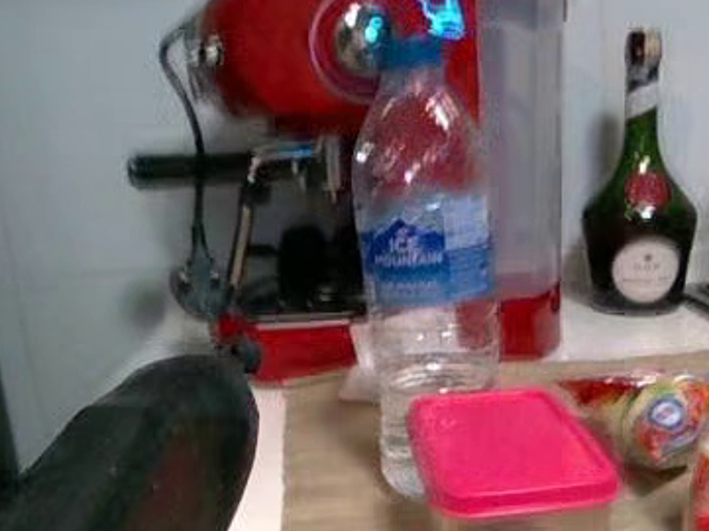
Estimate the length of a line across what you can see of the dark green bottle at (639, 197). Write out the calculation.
Actual size ≈ 23.6 cm
Endpoints: (639, 28), (639, 311)
Size in pixels = 311 - 28 = 283 px
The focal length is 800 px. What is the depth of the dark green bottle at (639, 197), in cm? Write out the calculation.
Distance from the camera = focal length · actual size / size in pixels = 800 · 23.6 / 283 = 66.7 cm
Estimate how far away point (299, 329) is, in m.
0.56
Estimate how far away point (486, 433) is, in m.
0.30
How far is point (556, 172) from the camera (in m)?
0.58
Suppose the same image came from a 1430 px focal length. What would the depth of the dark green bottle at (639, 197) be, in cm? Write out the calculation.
Distance from the camera = focal length · actual size / size in pixels = 1430 · 23.6 / 283 = 119.3 cm
